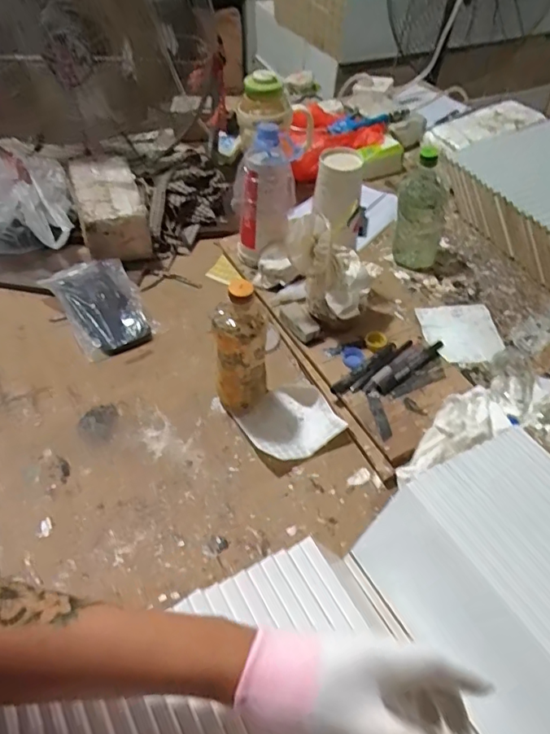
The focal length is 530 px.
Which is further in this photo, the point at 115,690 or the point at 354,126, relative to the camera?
the point at 354,126

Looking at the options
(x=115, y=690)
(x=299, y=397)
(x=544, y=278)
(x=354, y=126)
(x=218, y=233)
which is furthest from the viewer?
(x=354, y=126)

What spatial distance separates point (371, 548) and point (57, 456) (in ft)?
1.322

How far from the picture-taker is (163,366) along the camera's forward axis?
820 mm

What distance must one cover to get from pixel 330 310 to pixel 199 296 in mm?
287

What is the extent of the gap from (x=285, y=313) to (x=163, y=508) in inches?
15.14

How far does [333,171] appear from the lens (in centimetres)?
77.1

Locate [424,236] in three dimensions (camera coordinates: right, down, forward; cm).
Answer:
(27.2, -23.8, 96.6)

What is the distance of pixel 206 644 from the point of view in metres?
0.331

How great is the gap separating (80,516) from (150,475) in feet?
0.309

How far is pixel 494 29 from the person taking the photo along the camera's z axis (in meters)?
1.959

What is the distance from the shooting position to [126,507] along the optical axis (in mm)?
635

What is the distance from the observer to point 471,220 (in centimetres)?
109.6

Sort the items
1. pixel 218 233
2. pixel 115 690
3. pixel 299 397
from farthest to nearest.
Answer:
pixel 218 233 → pixel 299 397 → pixel 115 690

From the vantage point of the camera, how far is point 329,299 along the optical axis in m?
0.774

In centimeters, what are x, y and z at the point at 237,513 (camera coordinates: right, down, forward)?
(-4.6, 17.9, 64.6)

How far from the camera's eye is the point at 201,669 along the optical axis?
1.056 ft

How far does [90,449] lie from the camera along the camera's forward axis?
0.688m

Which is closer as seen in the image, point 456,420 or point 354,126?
point 456,420

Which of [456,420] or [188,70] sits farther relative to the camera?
[188,70]

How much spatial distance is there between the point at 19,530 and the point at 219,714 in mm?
333

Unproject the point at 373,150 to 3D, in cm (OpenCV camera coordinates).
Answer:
(22.5, -49.2, 120.8)

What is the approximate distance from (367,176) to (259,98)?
0.305 metres
